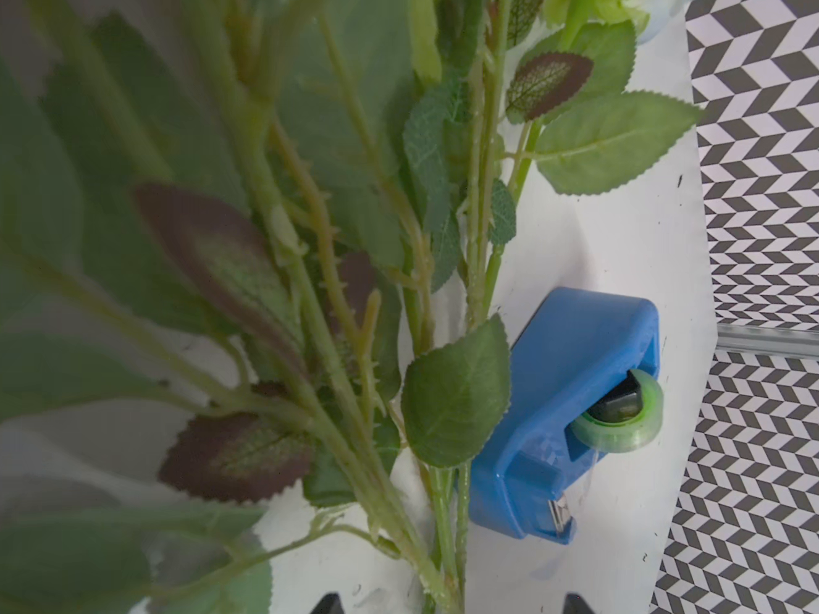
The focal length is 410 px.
1. Is the leaf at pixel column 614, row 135 too wide to fit between gripper fingers that open to 60 mm?
(A) Yes
(B) No
B
2. Does the blue dispenser have to shift right or left so it's in the horizontal middle of the photo?
(A) right
(B) left
B
3. which way should the leaf move sideways to be horizontally centered in the image? pick one please.
(A) left
(B) right
A
4. If the leaf were slid to the blue dispenser, which way would it move in the image, down or up?
(A) down
(B) up
A
